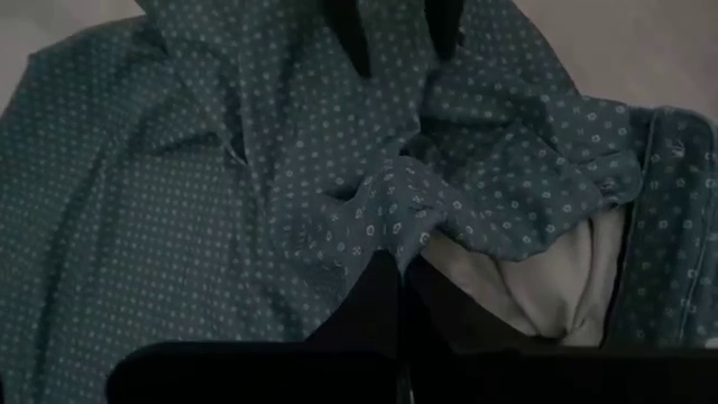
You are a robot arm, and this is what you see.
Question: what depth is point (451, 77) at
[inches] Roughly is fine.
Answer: 8 inches

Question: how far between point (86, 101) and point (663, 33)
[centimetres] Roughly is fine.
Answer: 40 centimetres

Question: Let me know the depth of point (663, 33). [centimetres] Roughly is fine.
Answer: 23 centimetres

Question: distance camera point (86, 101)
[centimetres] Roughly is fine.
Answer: 27 centimetres

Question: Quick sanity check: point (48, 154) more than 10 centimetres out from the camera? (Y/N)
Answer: Y

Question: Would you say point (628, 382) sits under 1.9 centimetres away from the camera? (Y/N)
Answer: N

